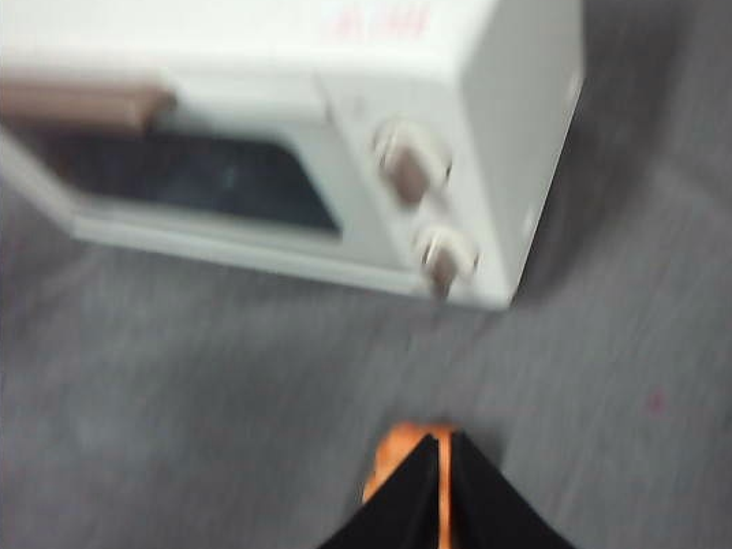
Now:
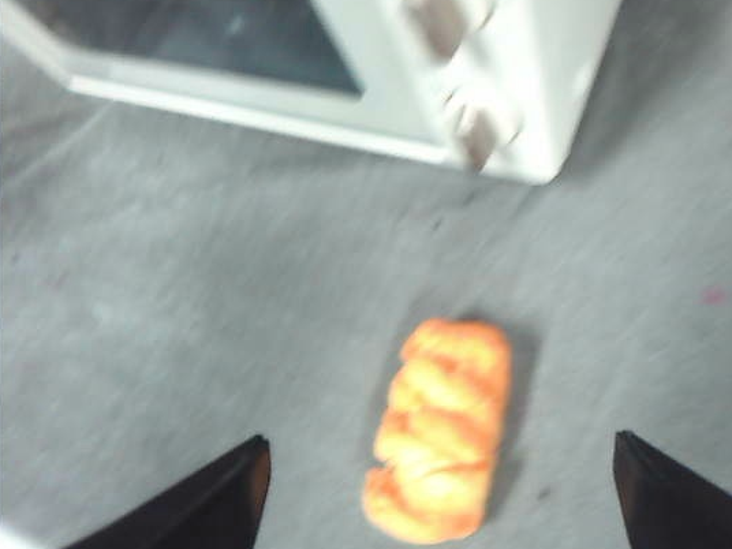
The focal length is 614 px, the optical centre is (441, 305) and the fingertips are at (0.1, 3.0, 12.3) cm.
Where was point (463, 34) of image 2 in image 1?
[426, 188]
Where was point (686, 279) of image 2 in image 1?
[630, 389]
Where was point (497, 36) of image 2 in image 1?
[455, 190]
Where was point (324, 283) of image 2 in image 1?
[301, 400]
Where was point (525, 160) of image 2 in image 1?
[482, 287]
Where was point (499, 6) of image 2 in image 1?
[454, 168]
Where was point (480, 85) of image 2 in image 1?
[442, 226]
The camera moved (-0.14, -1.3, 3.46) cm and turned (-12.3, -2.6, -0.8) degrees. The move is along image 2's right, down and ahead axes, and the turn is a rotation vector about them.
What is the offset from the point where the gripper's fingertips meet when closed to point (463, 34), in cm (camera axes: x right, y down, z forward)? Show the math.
Same point in image 1: (426, 188)
Lens distortion: small
With the camera's turn undone = (426, 188) rotated by (12.3, 2.6, 0.8) degrees = (457, 43)
Disparity in y = 43 - 34 = 9 px, too small to triangulate
Depth ≈ 23.4 cm
Right of the camera = (x - centre x) × depth / focal length = (463 - 441) × 23.4 / 614 = 0.8 cm
Down from the camera = (y - centre y) × depth / focal length = (34 - 305) × 23.4 / 614 = -10.3 cm
From the fingertips = (right, down, depth) - fingertips = (0.8, -10.3, 23.4) - (0.1, 3.0, 12.3) = (0.7, -13.3, 11.1) cm
Between the fingers? no
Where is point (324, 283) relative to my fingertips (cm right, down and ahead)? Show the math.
Same point in image 1: (301, 400)
Lens distortion: small
With the camera's turn undone = (301, 400) rotated by (12.3, 2.6, 0.8) degrees = (331, 265)
Disparity in y = 265 - 283 = -18 px
Pixels from centre = 265 - 305 = -40 px
Depth = (focal length × move down - pixels from centre × move ahead) / disparity = (614 × (-1.3) - (-40) × 3.46) / (-18) = (-798.2 - (-138.4)) / (-18) = -659.8 / (-18) = 36.7 cm
Right of the camera = (x - centre x) × depth / focal length = (324 - 441) × 36.7 / 614 = -7.0 cm
Down from the camera = (y - centre y) × depth / focal length = (283 - 305) × 36.7 / 614 = -1.3 cm
From the fingertips = (right, down, depth) - fingertips = (-7.0, -1.3, 36.7) - (0.1, 3.0, 12.3) = (-7.1, -4.3, 24.4) cm
Between the fingers? no
